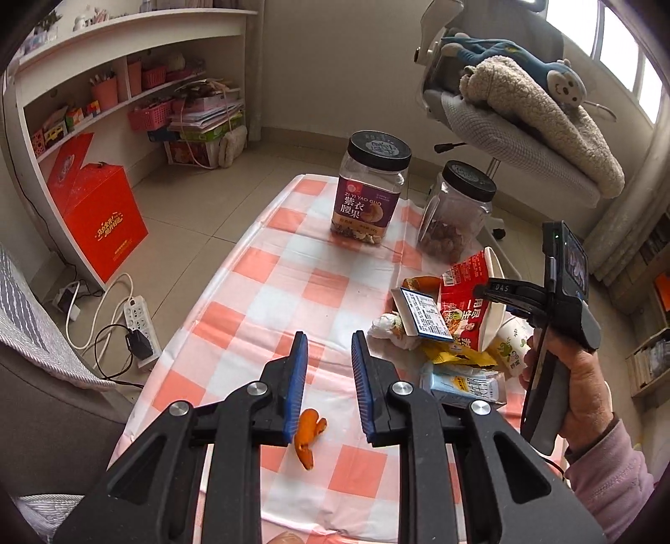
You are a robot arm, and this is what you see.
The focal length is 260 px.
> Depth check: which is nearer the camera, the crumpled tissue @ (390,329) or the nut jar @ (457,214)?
The crumpled tissue.
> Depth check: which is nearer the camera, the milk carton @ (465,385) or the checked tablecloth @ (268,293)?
The milk carton.
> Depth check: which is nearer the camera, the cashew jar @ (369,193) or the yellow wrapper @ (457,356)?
The yellow wrapper.
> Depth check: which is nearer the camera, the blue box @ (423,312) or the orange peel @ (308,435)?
The orange peel.
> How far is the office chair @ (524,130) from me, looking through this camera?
33.7 centimeters.
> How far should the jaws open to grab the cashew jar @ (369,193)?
9.2 centimeters.
